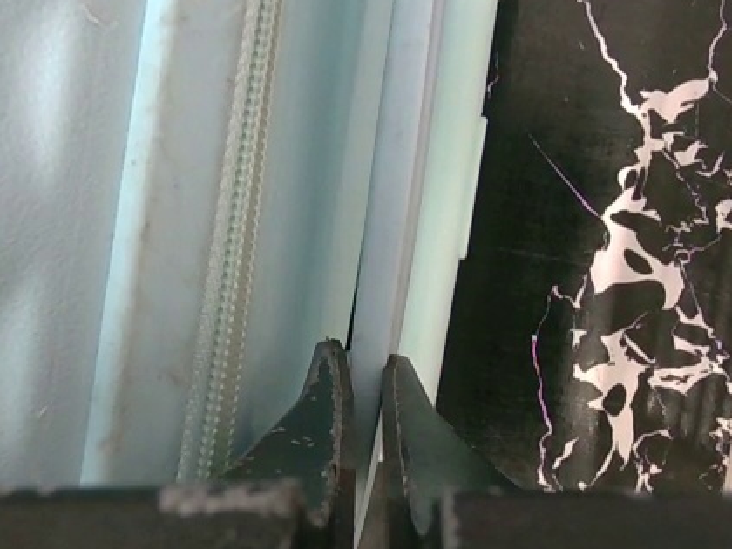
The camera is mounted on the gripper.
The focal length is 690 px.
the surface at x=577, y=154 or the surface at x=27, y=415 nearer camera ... surface at x=27, y=415
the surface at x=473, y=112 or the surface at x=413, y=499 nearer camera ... surface at x=413, y=499
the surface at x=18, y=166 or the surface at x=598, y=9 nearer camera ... surface at x=18, y=166
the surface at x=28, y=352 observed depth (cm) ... 8.0
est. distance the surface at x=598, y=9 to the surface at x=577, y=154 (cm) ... 4.5
